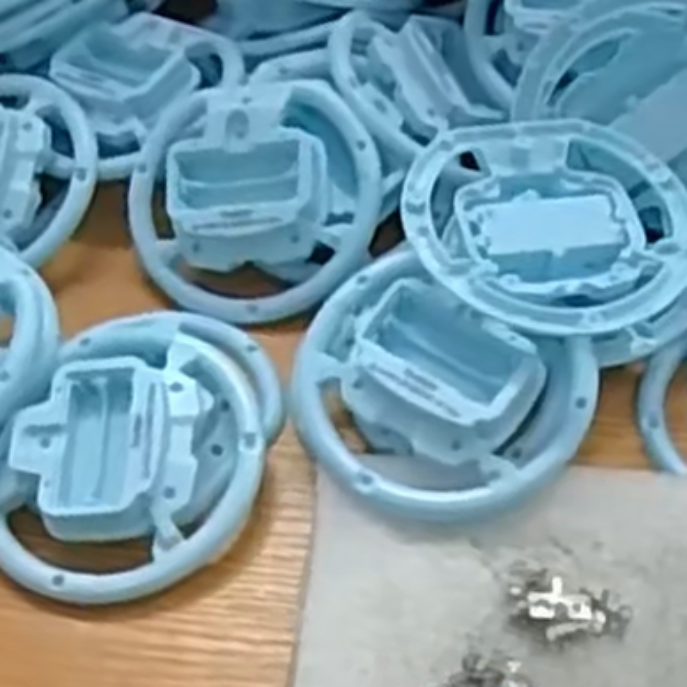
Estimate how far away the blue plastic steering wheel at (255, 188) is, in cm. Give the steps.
Endpoints: (127, 202), (382, 202)
Physical size ~ 10.4 cm
Size in pixels = 382 - 127 = 255 px
Focal length ~ 1280 px
Depth = focal length * physical size / size in pixels = 1280 * 10.4 / 255 = 52.2 cm
